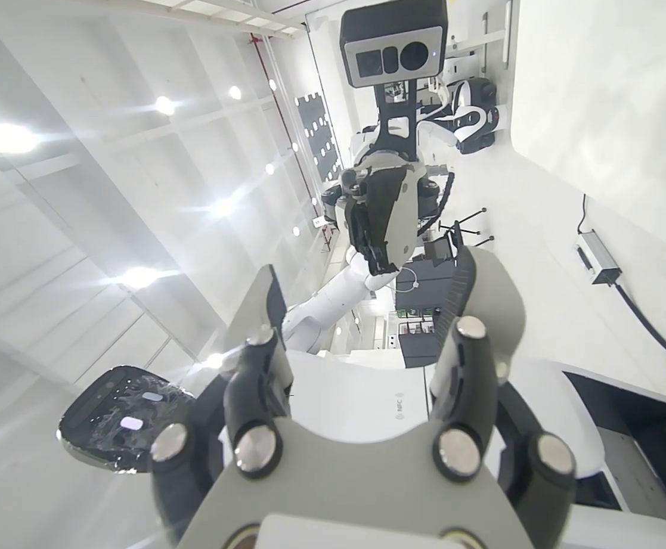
the power brick near x=595, y=257 camera distance:
1.16 metres
the power brick near x=595, y=257 / the spot at pixel x=300, y=108 distance:
7.13 metres
viewer distance to the spot at pixel x=262, y=155:
5.94 metres
